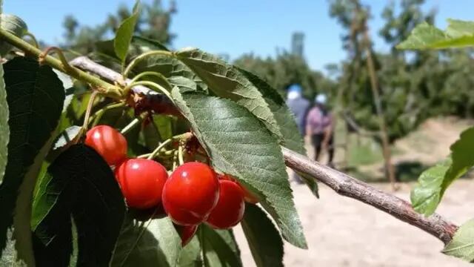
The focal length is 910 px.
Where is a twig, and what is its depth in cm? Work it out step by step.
Position in the image: (318, 173)
Edge pixels: (75, 60), (452, 235)
Apparent span = sqrt((452 - 75)^2 + (235 - 60)^2) = 416 px
Actual span: about 16.0 cm
Distance = focal length * actual span / apparent span = 910 * 16.0 / 416 = 35.0 cm
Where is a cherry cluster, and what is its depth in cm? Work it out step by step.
Position in the image: (172, 189)
Edge pixels: (85, 143), (241, 217)
Apparent span = sqrt((241 - 85)^2 + (217 - 143)^2) = 173 px
Actual span: about 6.7 cm
Distance = focal length * actual span / apparent span = 910 * 6.7 / 173 = 35.2 cm
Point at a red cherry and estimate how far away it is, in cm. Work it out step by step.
Position in the image: (190, 193)
Edge pixels: (177, 223), (204, 164)
Apparent span = sqrt((204 - 177)^2 + (223 - 164)^2) = 65 px
Actual span: about 2.5 cm
Distance = focal length * actual span / apparent span = 910 * 2.5 / 65 = 35.0 cm
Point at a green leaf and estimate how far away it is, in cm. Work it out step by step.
Position in the image: (244, 155)
Edge pixels: (175, 88), (305, 247)
Apparent span = sqrt((305 - 175)^2 + (247 - 88)^2) = 205 px
Actual span: about 7.8 cm
Distance = focal length * actual span / apparent span = 910 * 7.8 / 205 = 34.6 cm
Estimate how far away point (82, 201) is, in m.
0.339
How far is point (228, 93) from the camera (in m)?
0.401
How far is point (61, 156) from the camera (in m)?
0.347
